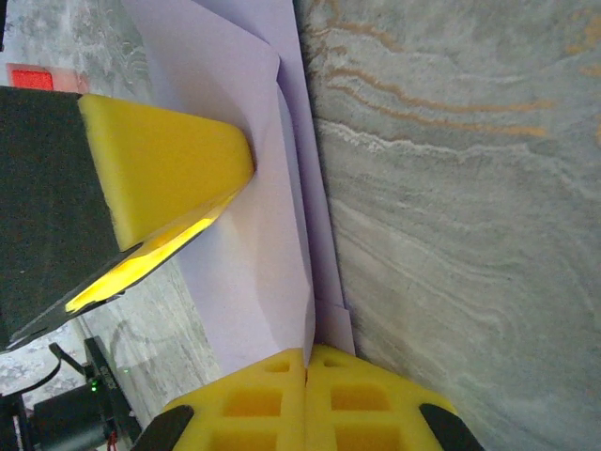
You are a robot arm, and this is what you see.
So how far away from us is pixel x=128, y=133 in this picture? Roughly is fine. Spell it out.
Eight centimetres.
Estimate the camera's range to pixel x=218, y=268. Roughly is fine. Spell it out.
Thirteen centimetres.
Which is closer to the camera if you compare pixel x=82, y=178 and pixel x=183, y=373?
Pixel x=82, y=178.
